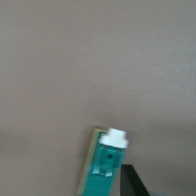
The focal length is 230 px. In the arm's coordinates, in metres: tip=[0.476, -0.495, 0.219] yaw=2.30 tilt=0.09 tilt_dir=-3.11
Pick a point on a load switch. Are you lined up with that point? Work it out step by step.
Load switch: at (104, 174)
Spot straight below the gripper: (53, 124)
Gap right in the image ≈ 0.078 m
Gap up in the image ≈ -0.078 m
Image right, in the arm's axes = (cos(yaw), sin(yaw)) = (cos(2.30), sin(2.30)) = (-0.666, 0.746)
Image up, in the arm's axes = (-sin(yaw), cos(yaw)) = (-0.746, -0.666)
Move = gap right × image right + gap up × image up = 0.078 × (-0.666, 0.746) + (-0.078) × (-0.746, -0.666) = (0.006, 0.110) m
Goal = tip + move = (0.476, -0.495) + (0.006, 0.110) = (0.482, -0.385) m
Distance to move = √(0.006² + 0.110²) = 0.110 m
Lined up (within 0.02 m)? 0.110 ≥ 0.02, so no
